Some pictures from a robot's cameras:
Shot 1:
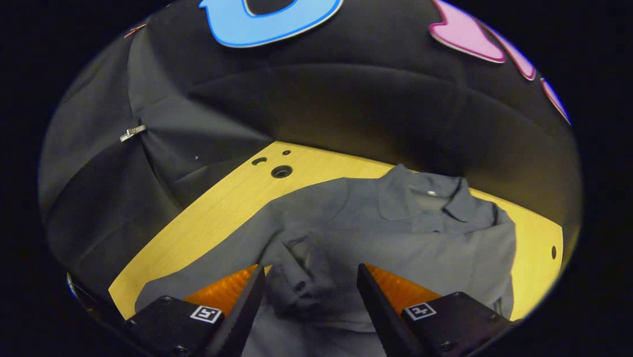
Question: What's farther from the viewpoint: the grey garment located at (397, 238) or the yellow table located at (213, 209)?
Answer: The yellow table.

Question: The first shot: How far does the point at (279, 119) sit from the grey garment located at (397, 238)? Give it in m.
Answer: Approximately 0.419m.

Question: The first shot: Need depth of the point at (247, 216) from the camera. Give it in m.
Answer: Approximately 0.333m.

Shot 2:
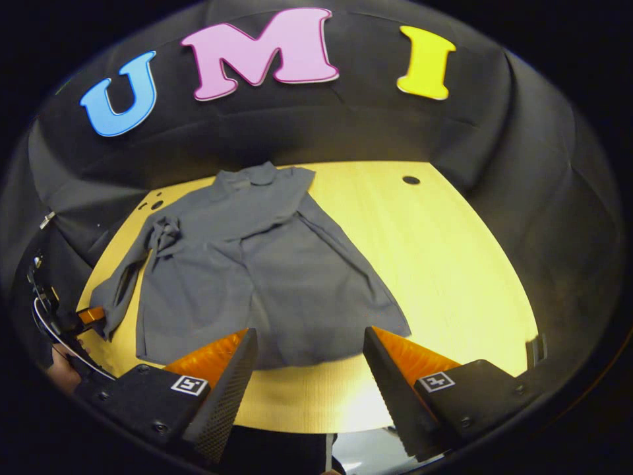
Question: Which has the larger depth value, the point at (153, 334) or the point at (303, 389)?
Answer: The point at (153, 334).

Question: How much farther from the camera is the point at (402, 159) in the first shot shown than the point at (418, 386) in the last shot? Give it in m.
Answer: 0.332m.

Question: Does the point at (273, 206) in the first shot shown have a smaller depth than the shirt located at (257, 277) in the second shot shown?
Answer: Yep.

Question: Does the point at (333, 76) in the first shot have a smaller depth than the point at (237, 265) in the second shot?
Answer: Yep.

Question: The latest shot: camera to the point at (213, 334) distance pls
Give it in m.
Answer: Approximately 0.273m.

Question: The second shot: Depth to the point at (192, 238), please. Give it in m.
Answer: Approximately 0.427m.

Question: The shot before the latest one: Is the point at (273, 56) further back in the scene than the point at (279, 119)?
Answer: Nope.

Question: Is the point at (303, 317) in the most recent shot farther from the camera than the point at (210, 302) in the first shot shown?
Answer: Yep.

